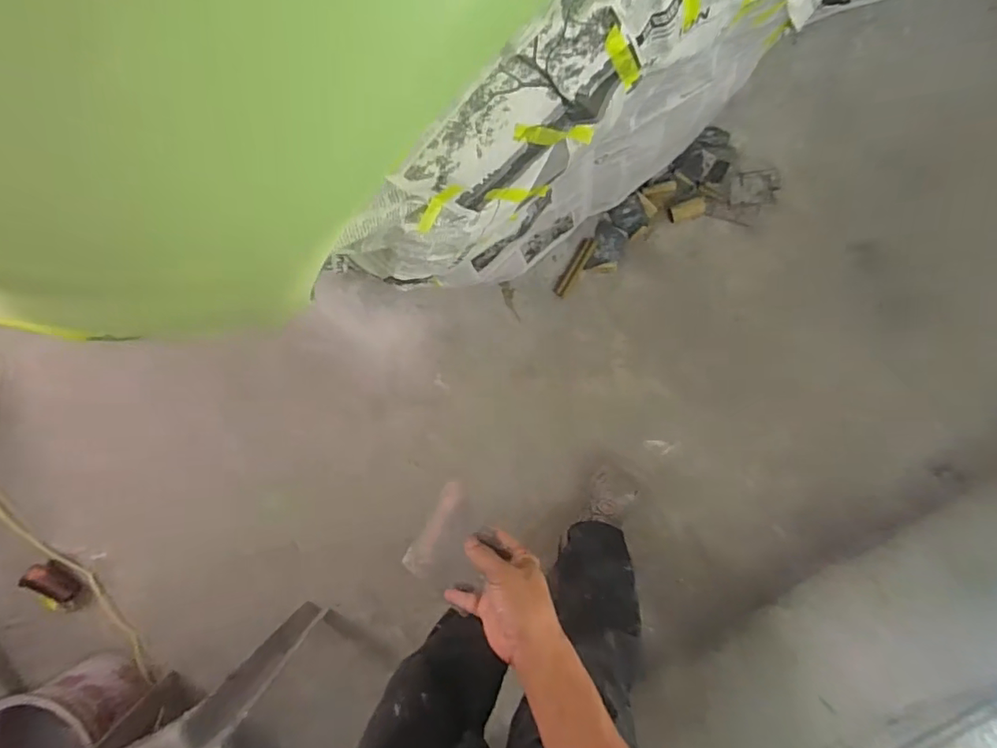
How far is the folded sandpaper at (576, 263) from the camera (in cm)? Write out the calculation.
Endpoints: (593, 237), (557, 296)
Real size: about 15.4 cm
Apparent size = sqrt((593 - 557)^2 + (296 - 237)^2) = 69 px
Focal length: about 530 px
Depth = focal length * real size / apparent size = 530 * 15.4 / 69 = 118.3 cm
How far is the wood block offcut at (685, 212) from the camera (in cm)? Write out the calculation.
Endpoints: (668, 216), (706, 203)
Real size: about 8.2 cm
Apparent size = sqrt((706 - 668)^2 + (216 - 203)^2) = 40 px
Depth = focal length * real size / apparent size = 530 * 8.2 / 40 = 108.7 cm
